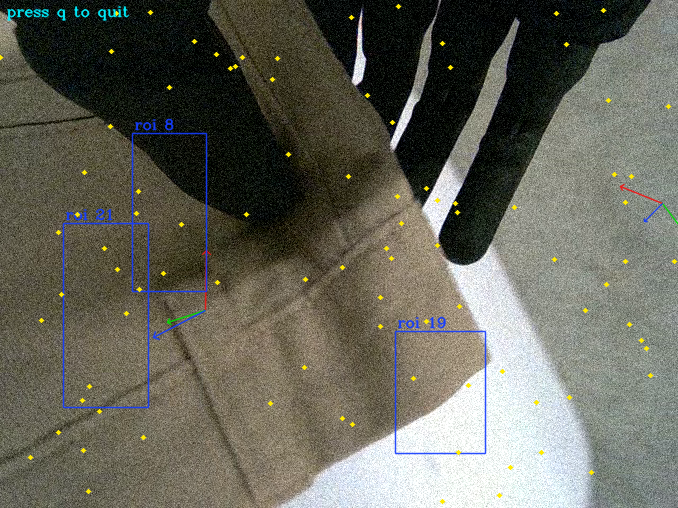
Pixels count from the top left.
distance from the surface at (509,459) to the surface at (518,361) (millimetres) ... 153
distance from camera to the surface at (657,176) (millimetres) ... 497
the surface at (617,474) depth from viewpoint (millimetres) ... 597
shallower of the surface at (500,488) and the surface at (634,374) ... surface at (500,488)
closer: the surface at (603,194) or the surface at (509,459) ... surface at (509,459)
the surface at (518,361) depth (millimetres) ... 499
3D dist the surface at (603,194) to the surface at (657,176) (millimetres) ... 58
